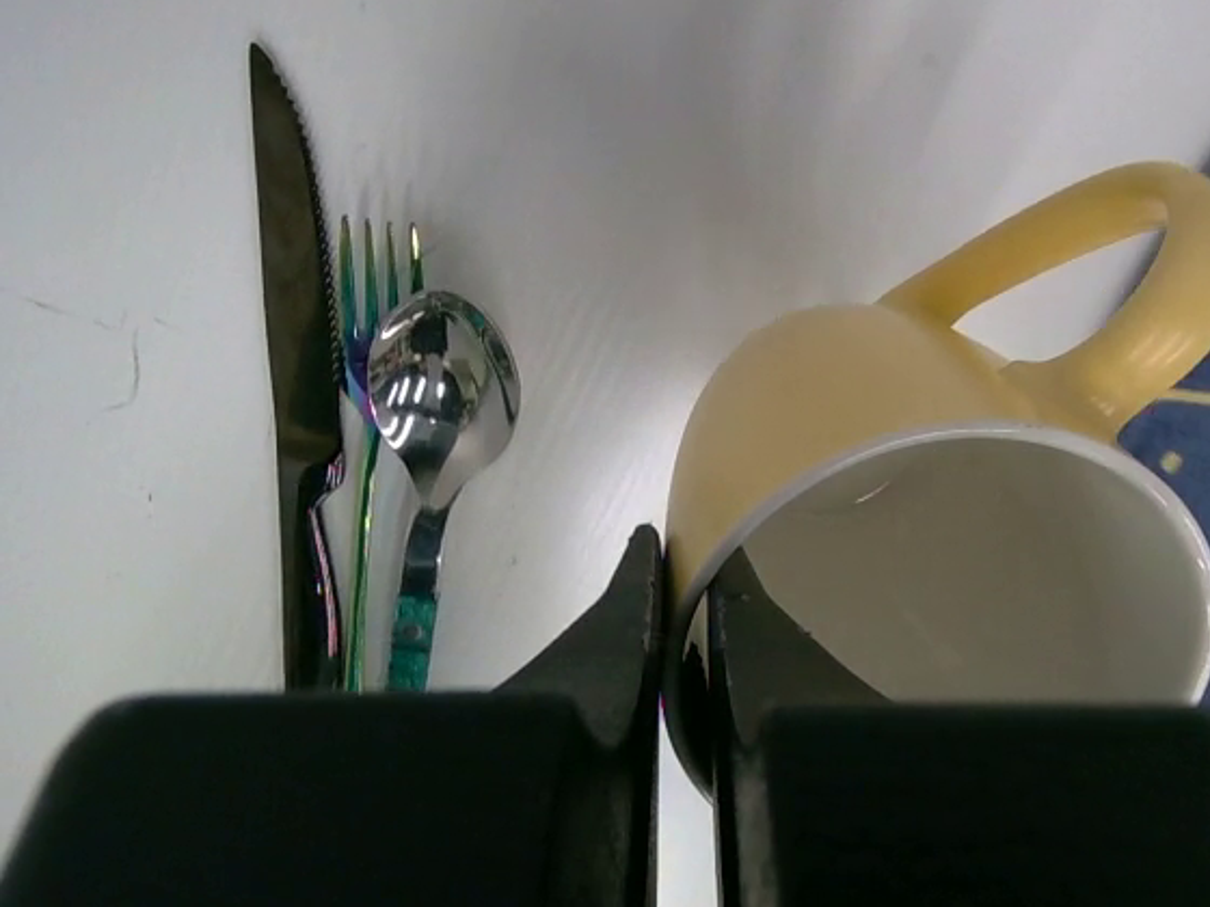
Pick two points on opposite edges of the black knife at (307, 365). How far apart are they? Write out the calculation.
Physical size ≈ 1.9 cm
Edge pixels: (271, 368), (340, 364)
Size in the image = √((340 - 271)² + (368 - 364)²) = 69 px
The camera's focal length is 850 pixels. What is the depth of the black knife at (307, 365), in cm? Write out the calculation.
Depth = focal length × physical size / size in the image = 850 × 1.9 / 69 = 23.4 cm
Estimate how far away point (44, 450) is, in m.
0.240
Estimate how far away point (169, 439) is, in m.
0.241
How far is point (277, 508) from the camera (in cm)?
25.0
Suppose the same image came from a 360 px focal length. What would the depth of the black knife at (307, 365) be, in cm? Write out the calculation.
Depth = focal length × physical size / size in the image = 360 × 1.9 / 69 = 9.9 cm
